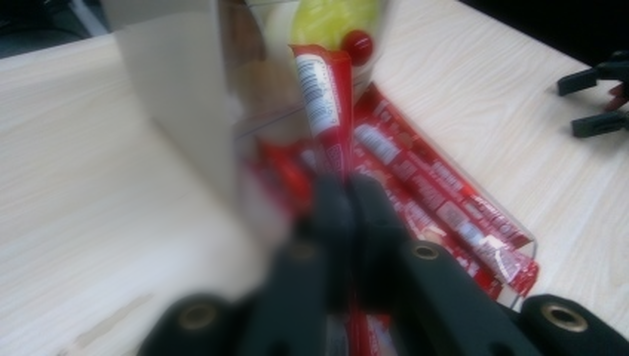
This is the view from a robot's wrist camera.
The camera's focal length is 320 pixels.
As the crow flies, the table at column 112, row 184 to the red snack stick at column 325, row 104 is 0.22 m.
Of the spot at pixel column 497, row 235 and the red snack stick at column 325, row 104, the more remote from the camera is the spot at pixel column 497, row 235.
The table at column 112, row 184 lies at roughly 0.25 m from the camera.
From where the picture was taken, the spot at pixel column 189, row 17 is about 0.14 m away.
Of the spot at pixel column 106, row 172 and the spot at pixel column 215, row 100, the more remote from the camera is the spot at pixel column 106, row 172.
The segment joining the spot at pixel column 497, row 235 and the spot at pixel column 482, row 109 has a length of 0.24 m.
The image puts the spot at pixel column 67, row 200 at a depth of 0.24 m.
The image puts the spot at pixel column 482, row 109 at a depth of 0.38 m.
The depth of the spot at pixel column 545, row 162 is 0.34 m.
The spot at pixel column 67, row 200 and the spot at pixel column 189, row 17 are 0.18 m apart.
